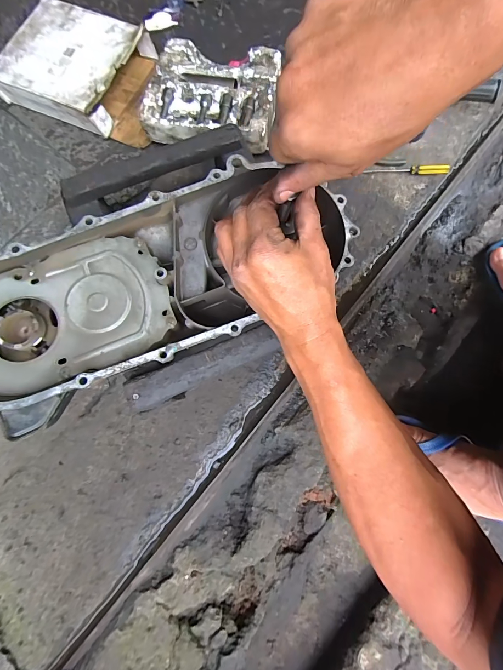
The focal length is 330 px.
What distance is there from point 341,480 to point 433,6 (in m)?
0.301

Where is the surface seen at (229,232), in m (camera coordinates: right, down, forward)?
(-0.017, -0.092, 0.271)

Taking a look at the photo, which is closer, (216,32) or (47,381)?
(47,381)

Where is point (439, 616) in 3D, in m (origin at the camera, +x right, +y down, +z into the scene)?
(0.126, 0.182, 0.230)

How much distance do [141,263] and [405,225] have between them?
1.464ft

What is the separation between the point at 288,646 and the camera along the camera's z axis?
538 millimetres

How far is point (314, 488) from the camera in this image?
1.695ft

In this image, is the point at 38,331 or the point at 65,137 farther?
the point at 65,137

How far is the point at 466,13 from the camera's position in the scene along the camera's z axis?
126 mm

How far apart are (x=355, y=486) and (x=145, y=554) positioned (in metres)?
0.377

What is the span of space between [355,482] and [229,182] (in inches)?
12.03

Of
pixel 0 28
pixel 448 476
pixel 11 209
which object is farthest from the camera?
pixel 0 28

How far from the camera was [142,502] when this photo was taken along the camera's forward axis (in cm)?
50.0

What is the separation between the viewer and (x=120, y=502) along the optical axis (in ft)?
1.649

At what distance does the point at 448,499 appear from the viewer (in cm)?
25.8

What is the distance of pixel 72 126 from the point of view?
591mm

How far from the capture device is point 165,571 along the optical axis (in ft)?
1.655

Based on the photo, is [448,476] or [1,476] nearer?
[448,476]

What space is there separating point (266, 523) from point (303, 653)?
0.213 metres

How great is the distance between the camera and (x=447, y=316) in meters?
0.538

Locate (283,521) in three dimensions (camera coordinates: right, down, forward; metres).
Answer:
(0.051, 0.258, 0.498)

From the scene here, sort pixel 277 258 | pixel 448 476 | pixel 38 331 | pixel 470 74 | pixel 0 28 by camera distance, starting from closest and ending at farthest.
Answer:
pixel 470 74, pixel 277 258, pixel 38 331, pixel 448 476, pixel 0 28

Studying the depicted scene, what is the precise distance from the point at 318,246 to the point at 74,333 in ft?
0.795
